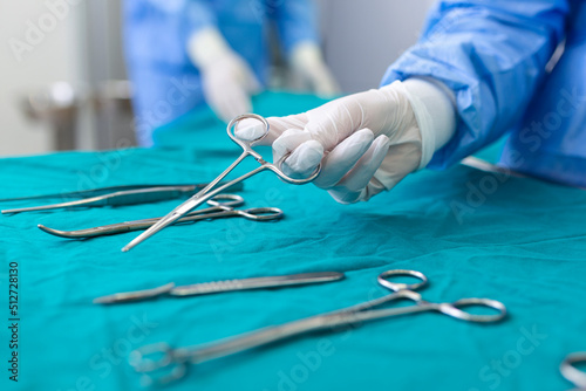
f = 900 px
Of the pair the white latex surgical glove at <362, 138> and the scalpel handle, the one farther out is the white latex surgical glove.
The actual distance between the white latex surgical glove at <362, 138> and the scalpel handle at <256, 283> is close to 5.6 inches.
